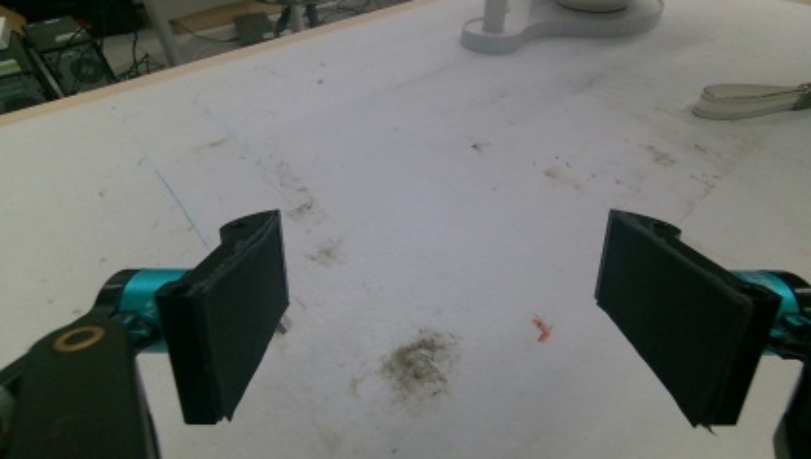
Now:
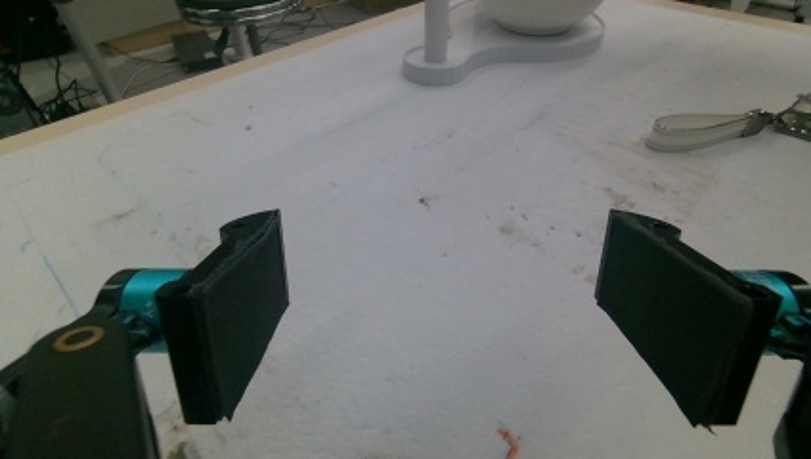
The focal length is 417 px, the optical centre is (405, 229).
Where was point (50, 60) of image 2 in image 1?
[129, 35]
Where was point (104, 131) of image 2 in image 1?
[196, 78]
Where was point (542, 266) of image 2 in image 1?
[581, 204]
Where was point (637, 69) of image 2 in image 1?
[693, 46]
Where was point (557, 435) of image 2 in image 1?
[584, 327]
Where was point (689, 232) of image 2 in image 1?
[726, 187]
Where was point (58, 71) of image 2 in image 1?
[135, 45]
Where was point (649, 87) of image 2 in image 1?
[703, 62]
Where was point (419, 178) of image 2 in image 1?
[473, 129]
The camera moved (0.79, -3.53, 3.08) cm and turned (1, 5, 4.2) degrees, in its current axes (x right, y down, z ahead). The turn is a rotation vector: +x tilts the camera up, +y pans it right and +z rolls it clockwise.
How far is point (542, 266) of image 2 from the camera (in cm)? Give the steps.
In image 1: (581, 204)
Lens distortion: small
Without the rotation = (581, 204) rotated by (-1, -5, -4.2) degrees = (537, 201)
Parallax in y = 201 - 266 = -65 px
Pixels from centre = 201 - 229 = -28 px
Depth = (focal length * move down - pixels from centre * move ahead) / parallax = (417 * (-3.53) - (-28) * 3.08) / (-65) = (-1472.01 - (-86.24)) / (-65) = -1385.77 / (-65) = 21.3 cm
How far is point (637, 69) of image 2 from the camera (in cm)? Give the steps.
In image 1: (693, 46)
Lens distortion: small
Without the rotation = (693, 46) rotated by (-1, -5, -4.2) degrees = (628, 46)
Parallax in y = 46 - 69 = -23 px
Pixels from centre = 46 - 229 = -183 px
Depth = (focal length * move down - pixels from centre * move ahead) / parallax = (417 * (-3.53) - (-183) * 3.08) / (-23) = (-1472.01 - (-563.64)) / (-23) = -908.37 / (-23) = 39.5 cm
